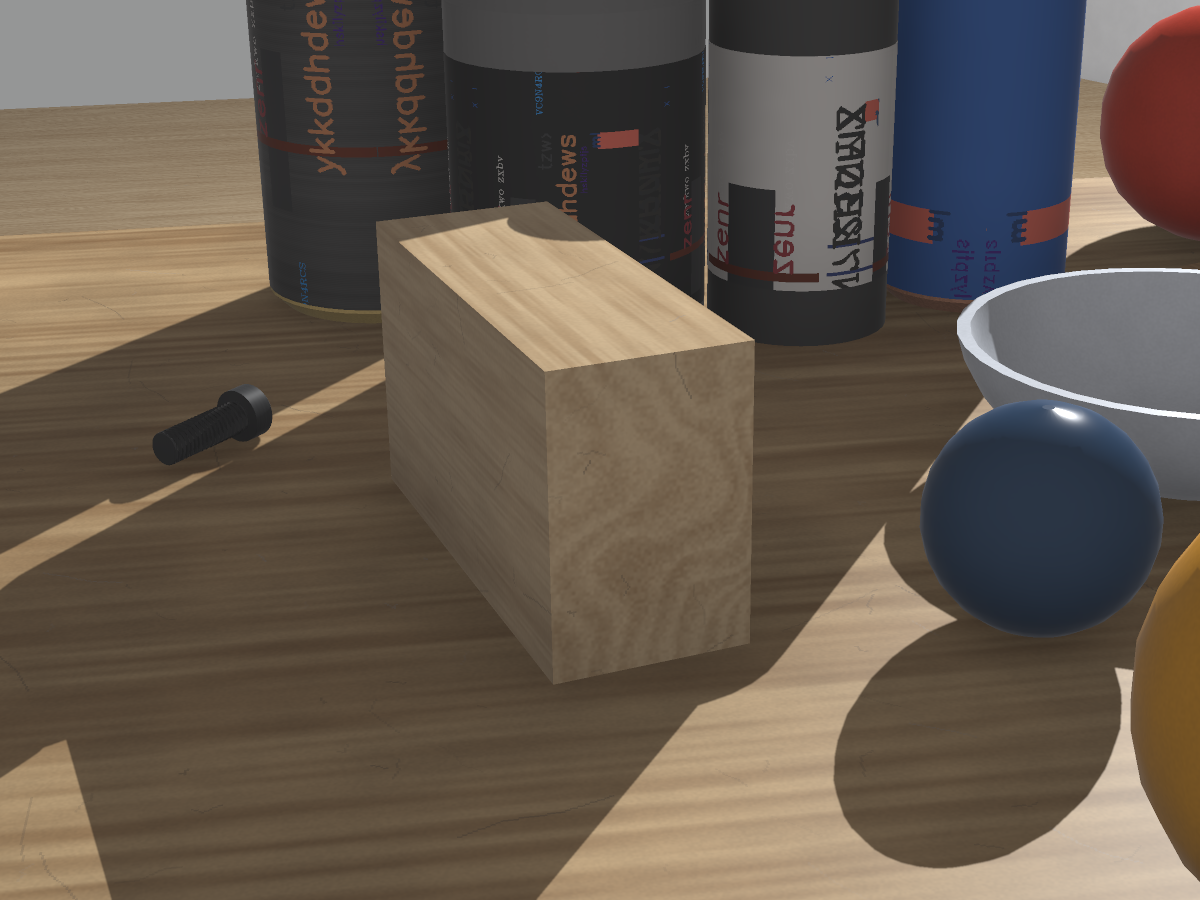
Input: distance from camera to the bolt at 216,425? [centimeters] Format: JSON
Output: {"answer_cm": 43.2}
Input: Depth of point 845,754 from the viewer? [centimeters] Format: JSON
Output: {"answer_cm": 31.3}
Input: Please determine whether the block at 570,435 is closer to the camera than point 618,97. Format: JSON
Output: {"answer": true}
Input: Depth estimate for the ball at 1041,518, please. [centimeters] Format: JSON
Output: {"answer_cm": 32.5}
Input: Tell me the distance between the camera and point 1123,572. [centimeters] Format: JSON
Output: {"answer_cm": 33.0}
Input: Could you tell me how far apart the block at 570,435 and the ball at 1041,518 really are? [centimeters] Format: JSON
Output: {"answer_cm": 8.1}
Input: Point 985,459 and point 855,495: which one is nearer to the camera? Format: JSON
Output: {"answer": "point 985,459"}
Input: is point 502,308 further away than 20 centimetres from cam
Format: JSON
Output: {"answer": true}
